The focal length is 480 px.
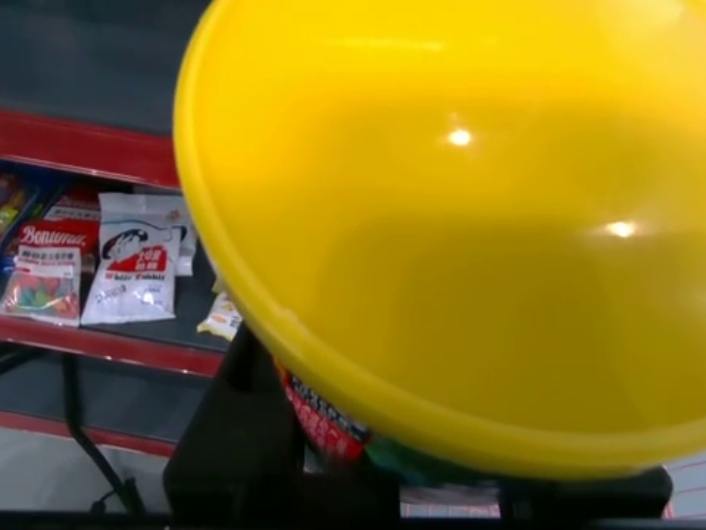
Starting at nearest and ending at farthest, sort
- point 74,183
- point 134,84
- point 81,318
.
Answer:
point 134,84 < point 81,318 < point 74,183

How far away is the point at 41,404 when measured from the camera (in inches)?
41.02

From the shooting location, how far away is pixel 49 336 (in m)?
0.729

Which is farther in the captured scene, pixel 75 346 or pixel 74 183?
pixel 74 183

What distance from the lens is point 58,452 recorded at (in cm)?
105.7

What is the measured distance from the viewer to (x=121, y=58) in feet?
1.423

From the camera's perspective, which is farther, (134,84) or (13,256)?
(13,256)

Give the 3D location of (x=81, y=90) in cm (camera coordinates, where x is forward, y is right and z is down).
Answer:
(39.9, -22.6, -14.5)

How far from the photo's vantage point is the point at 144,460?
1047 mm

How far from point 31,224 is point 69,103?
481mm

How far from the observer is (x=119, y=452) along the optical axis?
3.440 feet

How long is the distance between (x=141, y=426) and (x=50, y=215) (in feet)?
1.568

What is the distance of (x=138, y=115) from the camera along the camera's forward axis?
38.5 cm

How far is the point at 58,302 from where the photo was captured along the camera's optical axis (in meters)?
0.726

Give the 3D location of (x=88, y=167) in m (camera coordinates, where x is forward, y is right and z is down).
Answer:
(0.388, -0.214, -0.079)

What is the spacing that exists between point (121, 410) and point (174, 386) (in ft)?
0.384

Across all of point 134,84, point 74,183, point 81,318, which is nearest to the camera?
point 134,84

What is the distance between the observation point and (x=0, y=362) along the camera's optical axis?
3.443ft

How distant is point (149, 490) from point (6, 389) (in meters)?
0.389

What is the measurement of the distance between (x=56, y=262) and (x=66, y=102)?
436 millimetres

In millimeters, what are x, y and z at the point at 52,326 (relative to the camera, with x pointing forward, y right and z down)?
(722, -453, 92)

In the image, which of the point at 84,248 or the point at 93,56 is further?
the point at 84,248

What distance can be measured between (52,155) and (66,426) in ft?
2.834
